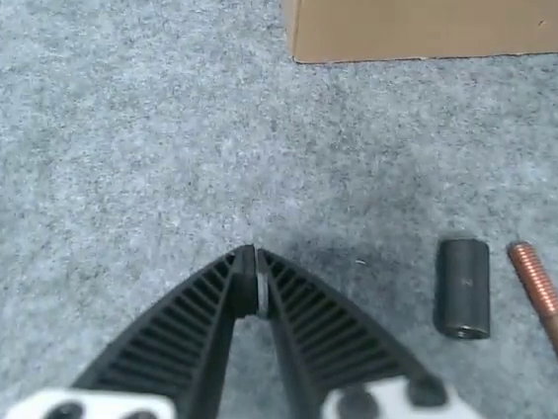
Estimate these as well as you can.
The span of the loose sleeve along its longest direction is 0.036 metres.
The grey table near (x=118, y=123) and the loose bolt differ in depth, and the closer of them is the loose bolt.
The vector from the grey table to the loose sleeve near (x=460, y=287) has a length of 0.157 metres.
